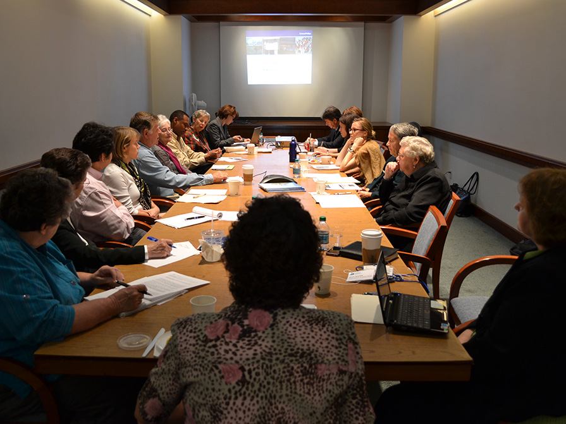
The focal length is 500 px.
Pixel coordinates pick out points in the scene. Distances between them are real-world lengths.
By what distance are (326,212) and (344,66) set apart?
666 cm

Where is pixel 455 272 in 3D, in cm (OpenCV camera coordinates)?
(146, 51, 425)

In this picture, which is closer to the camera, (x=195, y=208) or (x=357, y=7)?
(x=195, y=208)

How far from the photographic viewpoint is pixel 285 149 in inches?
273

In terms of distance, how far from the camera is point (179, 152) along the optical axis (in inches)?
228

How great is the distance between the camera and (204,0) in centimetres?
807

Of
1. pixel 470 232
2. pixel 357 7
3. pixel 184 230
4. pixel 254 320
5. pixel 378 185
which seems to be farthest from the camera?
pixel 357 7

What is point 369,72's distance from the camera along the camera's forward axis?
9410mm

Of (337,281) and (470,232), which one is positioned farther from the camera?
(470,232)

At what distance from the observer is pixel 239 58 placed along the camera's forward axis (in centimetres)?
919

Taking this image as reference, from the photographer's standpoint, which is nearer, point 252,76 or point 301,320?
point 301,320

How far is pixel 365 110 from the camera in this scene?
375 inches

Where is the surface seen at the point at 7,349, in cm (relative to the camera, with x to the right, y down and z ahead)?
(-89, 44, 160)

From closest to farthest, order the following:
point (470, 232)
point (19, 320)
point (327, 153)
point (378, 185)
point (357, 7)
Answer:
point (19, 320), point (378, 185), point (470, 232), point (327, 153), point (357, 7)

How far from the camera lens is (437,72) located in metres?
8.11

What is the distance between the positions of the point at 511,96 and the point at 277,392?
5.08 meters

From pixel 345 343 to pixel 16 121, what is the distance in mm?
3837

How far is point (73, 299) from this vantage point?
1857 mm

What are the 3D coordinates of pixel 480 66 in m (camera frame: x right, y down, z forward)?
(2.40, -1.76, 6.09)

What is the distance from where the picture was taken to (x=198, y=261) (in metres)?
2.30

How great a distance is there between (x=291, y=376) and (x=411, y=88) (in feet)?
26.2

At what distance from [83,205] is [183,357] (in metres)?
2.07

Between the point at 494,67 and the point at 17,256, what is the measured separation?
5537 mm
